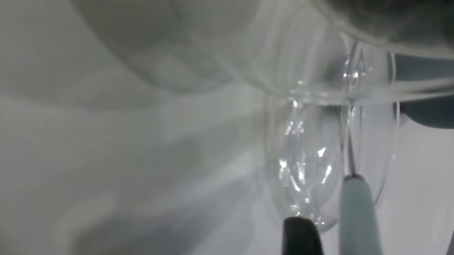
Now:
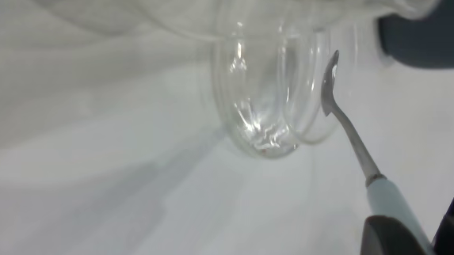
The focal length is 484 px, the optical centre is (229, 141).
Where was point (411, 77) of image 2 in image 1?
[417, 134]
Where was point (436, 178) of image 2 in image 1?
[434, 237]
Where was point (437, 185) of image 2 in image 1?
[435, 244]
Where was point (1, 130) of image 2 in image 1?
[59, 202]
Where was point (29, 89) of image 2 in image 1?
[91, 150]
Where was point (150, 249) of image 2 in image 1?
out of view
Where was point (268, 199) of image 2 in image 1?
out of view
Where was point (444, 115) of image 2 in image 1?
[440, 172]
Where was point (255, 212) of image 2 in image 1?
out of view
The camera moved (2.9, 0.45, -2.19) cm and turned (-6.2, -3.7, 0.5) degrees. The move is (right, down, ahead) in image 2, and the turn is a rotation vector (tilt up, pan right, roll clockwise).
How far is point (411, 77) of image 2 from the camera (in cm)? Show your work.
Match in image 1: (417, 134)
Lens distortion: small
With the camera's turn undone = (417, 134) rotated by (6.2, 3.7, -0.5) degrees = (455, 79)
Disparity in x = 455 - 411 = 44 px
Pixels from centre = 455 - 229 = 226 px
Depth = (focal length * move right - pixels from centre * move ahead) / disparity = (484 * 2.9 - 226 * (-2.19)) / 44 = (1403.6 - (-494.94)) / 44 = 1898.54 / 44 = 43.1 cm
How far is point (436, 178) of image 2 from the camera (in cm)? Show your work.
Match in image 1: (434, 237)
Lens distortion: small
With the camera's turn undone = (434, 237) rotated by (6.2, 3.7, -0.5) degrees = (469, 184)
Disparity in x = 469 - 436 = 33 px
Pixels from centre = 469 - 229 = 240 px
Depth = (focal length * move right - pixels from centre * move ahead) / disparity = (484 * 2.9 - 240 * (-2.19)) / 33 = (1403.6 - (-525.6)) / 33 = 1929.2 / 33 = 58.5 cm
